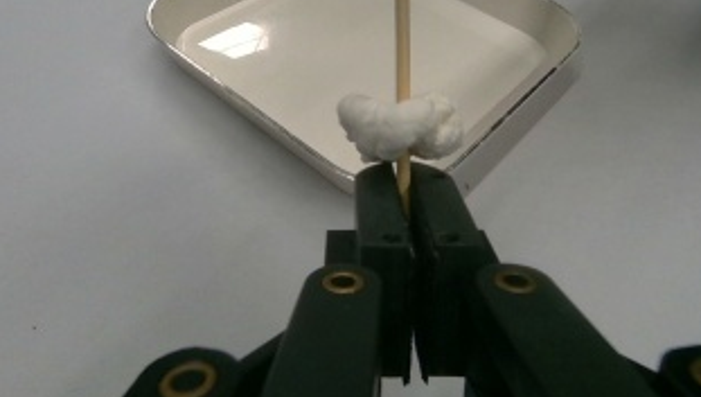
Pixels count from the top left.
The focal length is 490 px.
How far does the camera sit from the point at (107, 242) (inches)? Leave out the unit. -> 6.1
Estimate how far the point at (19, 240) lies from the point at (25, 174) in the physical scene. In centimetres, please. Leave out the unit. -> 2.7
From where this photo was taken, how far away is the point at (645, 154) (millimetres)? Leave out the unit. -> 196
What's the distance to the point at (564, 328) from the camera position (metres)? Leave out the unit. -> 0.062
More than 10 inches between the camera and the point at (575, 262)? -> no
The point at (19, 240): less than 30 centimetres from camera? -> yes
